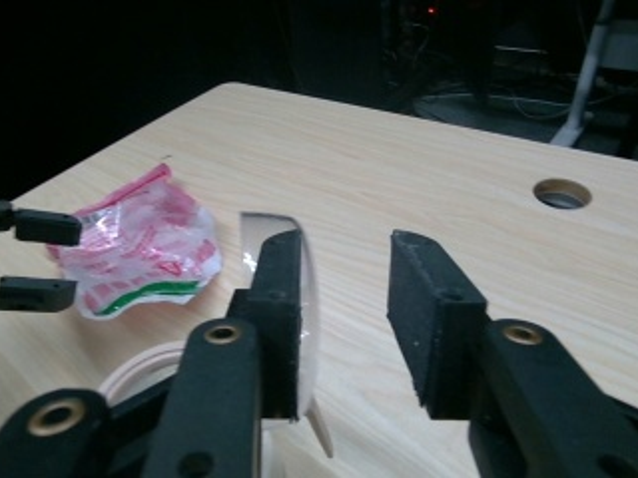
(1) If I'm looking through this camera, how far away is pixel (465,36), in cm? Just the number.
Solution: 168.9
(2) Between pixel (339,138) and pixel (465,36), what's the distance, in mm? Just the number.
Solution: 1433
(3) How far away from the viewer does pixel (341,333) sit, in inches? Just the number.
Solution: 12.7
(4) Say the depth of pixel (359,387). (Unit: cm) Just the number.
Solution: 29.0
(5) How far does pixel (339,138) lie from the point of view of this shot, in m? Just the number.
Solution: 0.540
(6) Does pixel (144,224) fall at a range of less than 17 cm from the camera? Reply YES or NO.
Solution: NO
